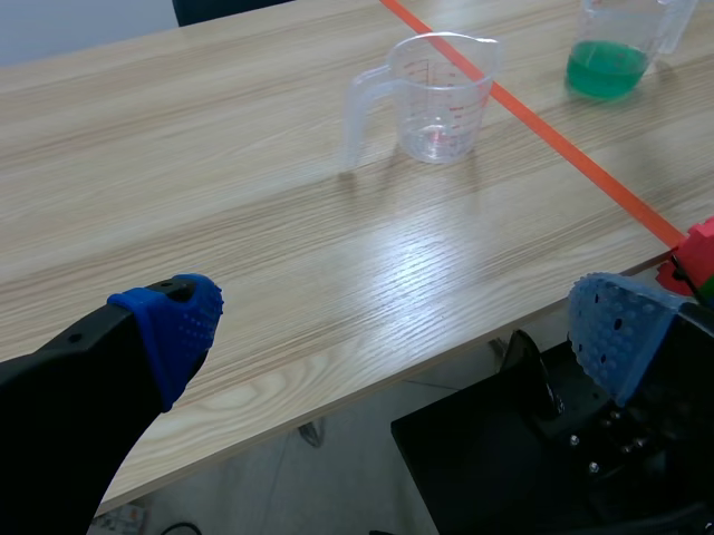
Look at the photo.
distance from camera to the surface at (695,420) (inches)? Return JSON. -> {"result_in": 3.0}
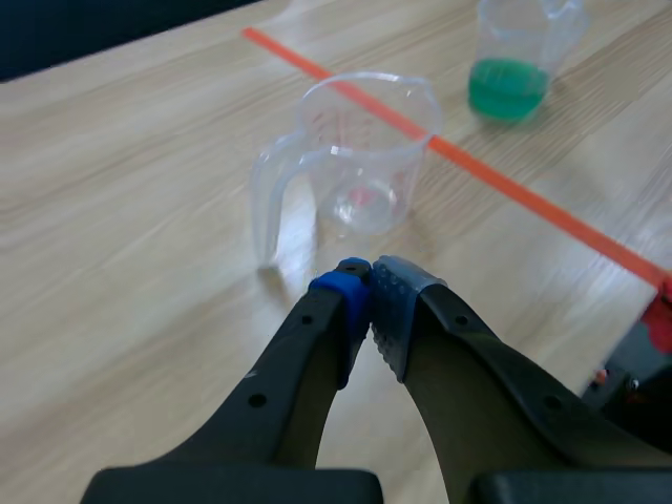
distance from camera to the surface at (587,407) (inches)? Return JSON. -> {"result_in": 2.6}
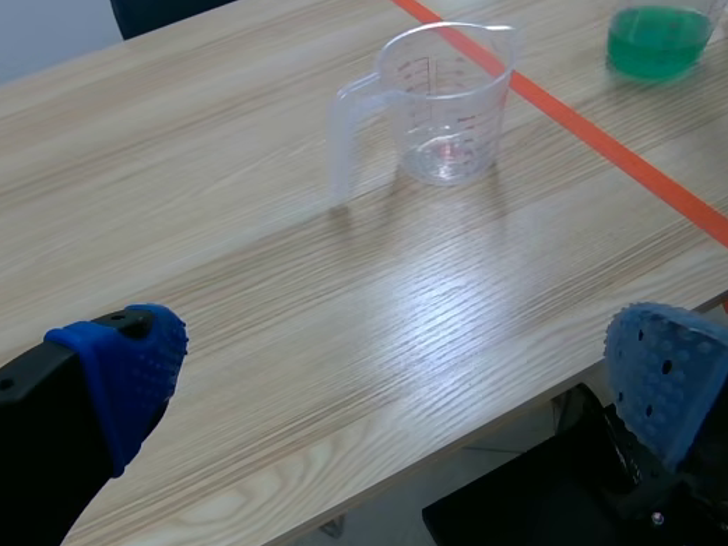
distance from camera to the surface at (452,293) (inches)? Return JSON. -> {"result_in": 13.8}
